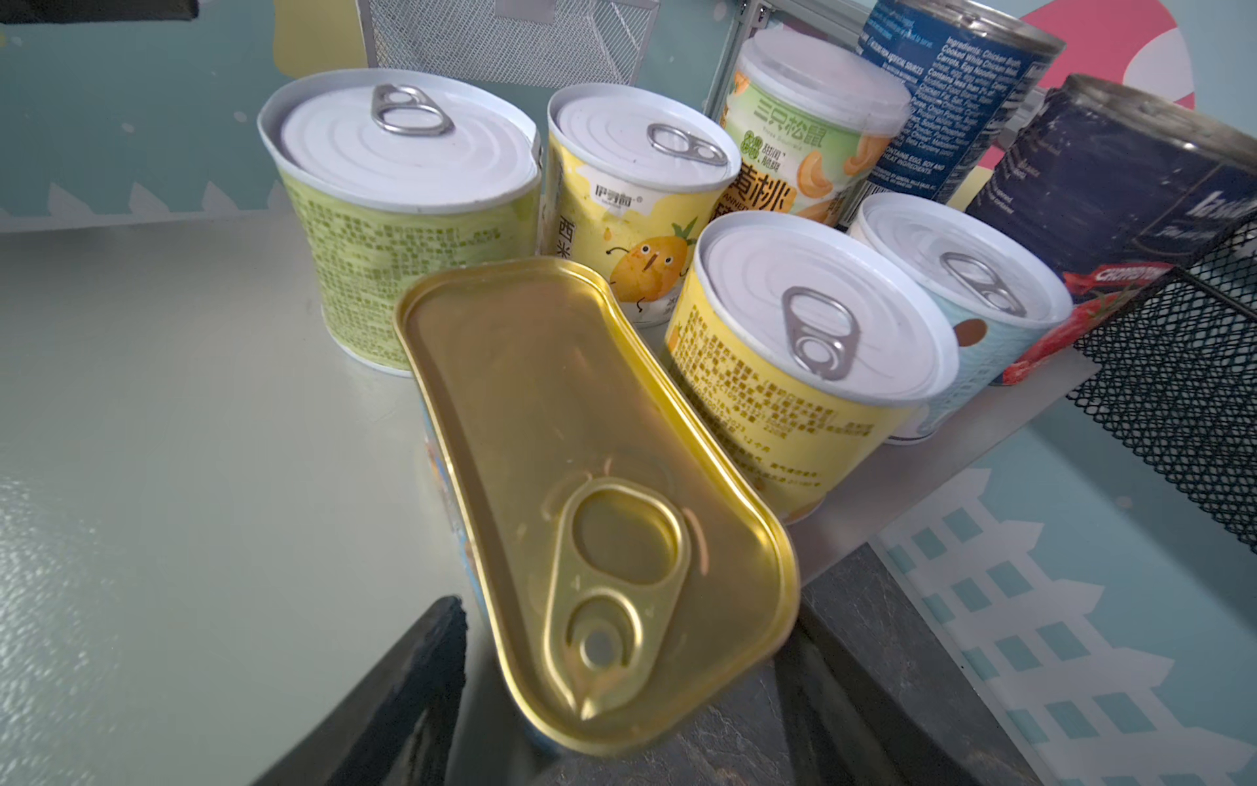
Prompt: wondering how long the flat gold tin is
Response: It's about 3.9 in long.

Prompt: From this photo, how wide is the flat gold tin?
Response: It's about 2.1 in across.

